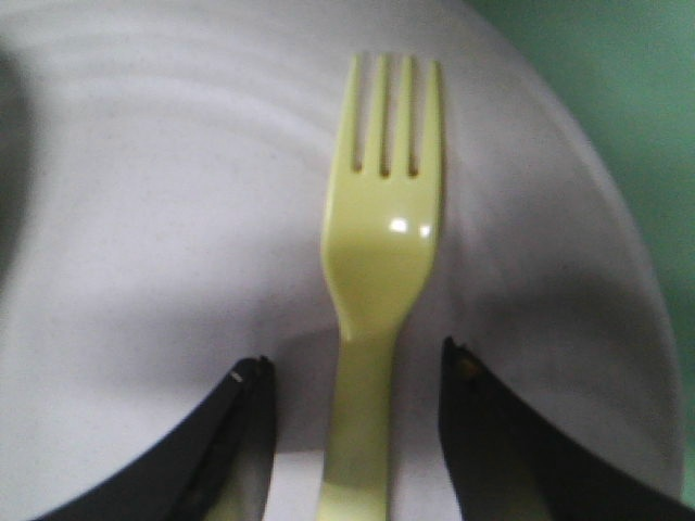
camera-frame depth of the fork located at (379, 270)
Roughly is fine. I'd say 12cm.
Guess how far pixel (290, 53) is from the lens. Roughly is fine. The camera is 12cm from pixel (290, 53).
